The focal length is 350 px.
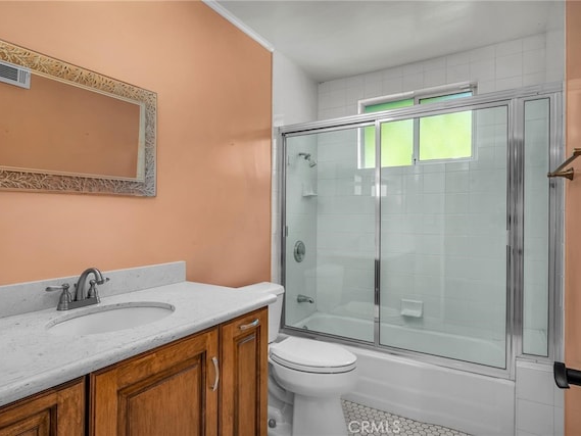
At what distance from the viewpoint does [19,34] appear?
117cm

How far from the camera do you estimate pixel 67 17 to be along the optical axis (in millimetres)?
1309

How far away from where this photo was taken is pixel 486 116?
7.16 ft

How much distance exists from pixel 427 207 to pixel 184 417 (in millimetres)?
2089

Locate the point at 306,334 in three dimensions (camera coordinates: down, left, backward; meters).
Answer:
(0.91, -0.12, -2.72)

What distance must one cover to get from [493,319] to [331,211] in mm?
1322

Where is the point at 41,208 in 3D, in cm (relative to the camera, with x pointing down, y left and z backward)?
(-3, 90, -123)

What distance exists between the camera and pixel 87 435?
78 centimetres

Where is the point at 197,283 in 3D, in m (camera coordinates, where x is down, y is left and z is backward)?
(0.33, 0.47, -1.72)

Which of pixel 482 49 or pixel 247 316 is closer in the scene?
pixel 247 316

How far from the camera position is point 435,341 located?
241cm

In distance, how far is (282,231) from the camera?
275 cm

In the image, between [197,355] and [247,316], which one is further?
[247,316]

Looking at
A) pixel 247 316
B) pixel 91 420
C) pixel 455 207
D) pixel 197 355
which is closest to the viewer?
pixel 91 420

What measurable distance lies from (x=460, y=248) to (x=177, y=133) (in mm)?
1982

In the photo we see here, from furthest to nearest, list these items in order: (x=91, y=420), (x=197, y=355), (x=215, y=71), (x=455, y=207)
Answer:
(x=455, y=207)
(x=215, y=71)
(x=197, y=355)
(x=91, y=420)

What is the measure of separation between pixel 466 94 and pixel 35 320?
3169 millimetres

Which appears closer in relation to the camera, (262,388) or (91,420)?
(91,420)

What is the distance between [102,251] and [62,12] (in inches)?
36.8

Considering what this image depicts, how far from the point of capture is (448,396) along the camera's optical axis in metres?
2.08

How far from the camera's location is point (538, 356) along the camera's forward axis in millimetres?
1947

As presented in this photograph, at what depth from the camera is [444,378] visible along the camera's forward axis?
2.10 m

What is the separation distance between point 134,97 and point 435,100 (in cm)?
248
